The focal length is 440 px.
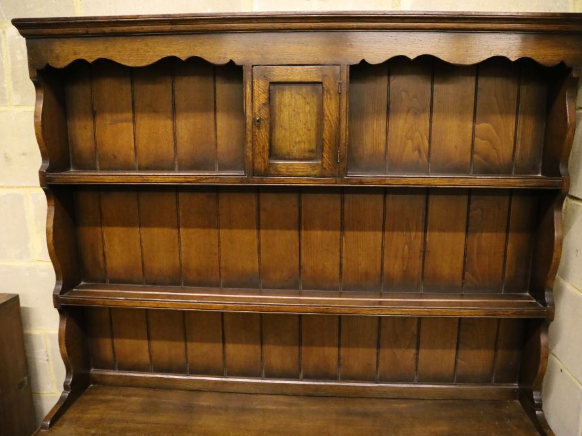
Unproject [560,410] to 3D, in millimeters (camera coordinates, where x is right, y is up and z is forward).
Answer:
(866, -618, 1381)

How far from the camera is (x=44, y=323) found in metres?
1.73

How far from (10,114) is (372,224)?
4.33ft

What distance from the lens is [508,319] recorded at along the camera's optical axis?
1489 millimetres

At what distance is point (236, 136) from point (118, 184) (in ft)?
1.39

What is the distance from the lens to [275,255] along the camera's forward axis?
59.5 inches

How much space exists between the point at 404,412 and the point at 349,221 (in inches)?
26.4

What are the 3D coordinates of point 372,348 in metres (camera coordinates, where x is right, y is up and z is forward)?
(0.29, -0.46, 1.55)

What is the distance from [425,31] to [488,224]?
651 mm

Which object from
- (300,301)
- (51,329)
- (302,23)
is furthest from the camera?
(51,329)

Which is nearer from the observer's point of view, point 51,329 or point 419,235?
point 419,235

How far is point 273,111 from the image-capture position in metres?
1.27

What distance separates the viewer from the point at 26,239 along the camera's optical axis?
166 centimetres

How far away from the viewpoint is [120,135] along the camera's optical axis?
1482 millimetres

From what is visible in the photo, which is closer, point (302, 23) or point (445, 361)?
point (302, 23)

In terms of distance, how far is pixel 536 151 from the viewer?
1.37m

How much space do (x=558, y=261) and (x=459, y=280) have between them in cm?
30

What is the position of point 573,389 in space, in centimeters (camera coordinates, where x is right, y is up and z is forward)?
(87, -53, 132)

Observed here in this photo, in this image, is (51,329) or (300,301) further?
(51,329)

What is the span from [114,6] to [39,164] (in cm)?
61

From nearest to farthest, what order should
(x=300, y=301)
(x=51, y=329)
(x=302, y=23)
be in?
(x=302, y=23) → (x=300, y=301) → (x=51, y=329)

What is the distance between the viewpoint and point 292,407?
4.93ft

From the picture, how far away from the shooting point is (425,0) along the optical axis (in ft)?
4.54
